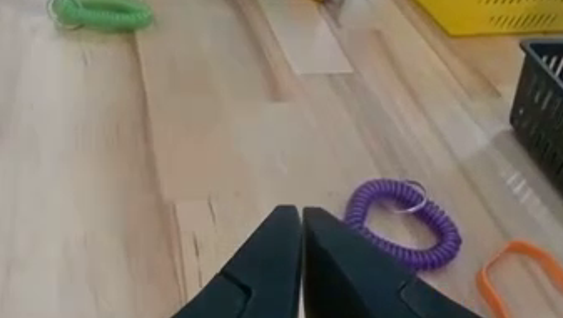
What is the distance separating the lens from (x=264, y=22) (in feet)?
1.227

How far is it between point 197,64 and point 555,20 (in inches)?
11.35

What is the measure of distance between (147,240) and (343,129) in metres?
0.130

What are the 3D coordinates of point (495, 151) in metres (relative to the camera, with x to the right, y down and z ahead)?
(0.124, -0.005, 0.321)

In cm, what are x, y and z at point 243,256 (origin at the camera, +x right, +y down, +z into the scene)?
(-0.6, 1.5, 8.1)

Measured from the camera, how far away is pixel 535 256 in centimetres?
26.7

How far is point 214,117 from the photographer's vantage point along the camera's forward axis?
0.294 metres

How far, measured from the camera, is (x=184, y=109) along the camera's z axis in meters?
0.294

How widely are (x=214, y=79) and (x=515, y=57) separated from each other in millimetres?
231

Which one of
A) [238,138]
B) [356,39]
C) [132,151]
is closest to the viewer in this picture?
[132,151]

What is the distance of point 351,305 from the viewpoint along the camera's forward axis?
7.0cm

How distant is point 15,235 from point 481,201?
0.225m

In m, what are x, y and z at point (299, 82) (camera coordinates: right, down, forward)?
(0.011, -0.047, 0.332)

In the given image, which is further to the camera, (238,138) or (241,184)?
(238,138)

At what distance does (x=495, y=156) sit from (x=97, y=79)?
0.231m

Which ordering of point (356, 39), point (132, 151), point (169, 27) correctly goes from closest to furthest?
point (132, 151) < point (169, 27) < point (356, 39)

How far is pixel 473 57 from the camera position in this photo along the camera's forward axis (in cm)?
39.3

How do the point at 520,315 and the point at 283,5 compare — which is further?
the point at 283,5

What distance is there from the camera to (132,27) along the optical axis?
1.108 feet

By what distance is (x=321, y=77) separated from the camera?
0.339 metres

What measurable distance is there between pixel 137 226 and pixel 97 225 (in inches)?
0.67

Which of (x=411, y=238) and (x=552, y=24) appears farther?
(x=552, y=24)

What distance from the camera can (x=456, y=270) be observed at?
9.95 inches
